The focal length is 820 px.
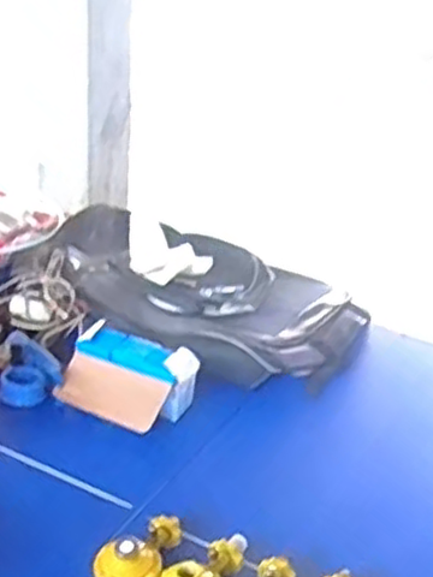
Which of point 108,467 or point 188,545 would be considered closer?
point 188,545

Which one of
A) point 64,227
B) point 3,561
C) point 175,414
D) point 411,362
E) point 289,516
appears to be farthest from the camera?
point 64,227

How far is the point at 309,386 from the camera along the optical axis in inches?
56.56

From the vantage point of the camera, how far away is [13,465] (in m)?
1.168

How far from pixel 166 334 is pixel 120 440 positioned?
259 millimetres

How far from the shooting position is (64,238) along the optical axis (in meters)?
1.766

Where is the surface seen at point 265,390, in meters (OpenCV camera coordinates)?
(0.085, 0.179, 1.419)

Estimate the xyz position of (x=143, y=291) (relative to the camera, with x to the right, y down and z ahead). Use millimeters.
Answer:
(-140, 8, 1572)

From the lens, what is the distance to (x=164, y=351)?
1349 mm

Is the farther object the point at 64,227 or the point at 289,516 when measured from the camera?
the point at 64,227

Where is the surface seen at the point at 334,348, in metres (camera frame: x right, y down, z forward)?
(0.221, 0.113, 1.526)

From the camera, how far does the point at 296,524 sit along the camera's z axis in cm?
116.0

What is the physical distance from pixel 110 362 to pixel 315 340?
0.403 metres

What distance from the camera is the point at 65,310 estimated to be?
5.034ft

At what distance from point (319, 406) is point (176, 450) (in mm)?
272

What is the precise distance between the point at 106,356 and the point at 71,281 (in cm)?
25.9

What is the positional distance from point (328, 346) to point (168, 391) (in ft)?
1.212

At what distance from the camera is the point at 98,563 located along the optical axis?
3.317ft

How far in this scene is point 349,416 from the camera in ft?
4.560

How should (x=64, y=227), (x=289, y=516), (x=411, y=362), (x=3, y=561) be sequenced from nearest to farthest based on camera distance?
(x=3, y=561) → (x=289, y=516) → (x=411, y=362) → (x=64, y=227)

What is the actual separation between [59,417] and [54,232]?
57.1 centimetres

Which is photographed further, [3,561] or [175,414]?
[175,414]

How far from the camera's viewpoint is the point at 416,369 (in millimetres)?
1594
